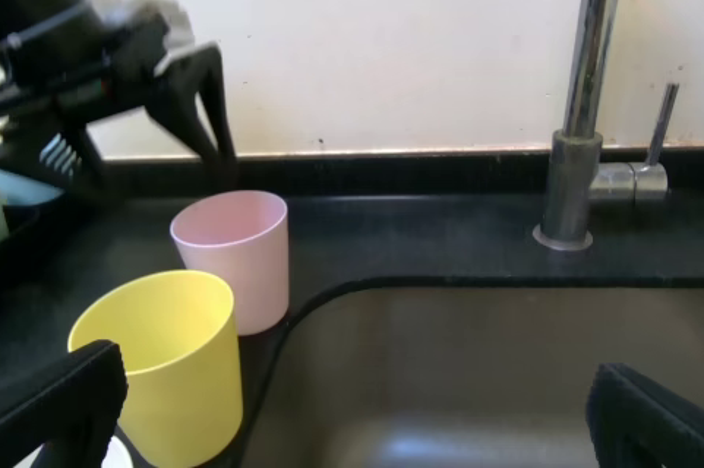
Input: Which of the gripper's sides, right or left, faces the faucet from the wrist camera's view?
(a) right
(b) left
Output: (a) right
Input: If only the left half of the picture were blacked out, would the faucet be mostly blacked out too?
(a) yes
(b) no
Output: (b) no
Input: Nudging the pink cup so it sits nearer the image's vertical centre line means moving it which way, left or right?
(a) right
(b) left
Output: (a) right
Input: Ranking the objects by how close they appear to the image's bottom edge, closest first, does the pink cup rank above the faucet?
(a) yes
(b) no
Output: (a) yes
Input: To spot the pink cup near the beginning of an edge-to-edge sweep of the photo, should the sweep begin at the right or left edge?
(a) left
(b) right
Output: (a) left
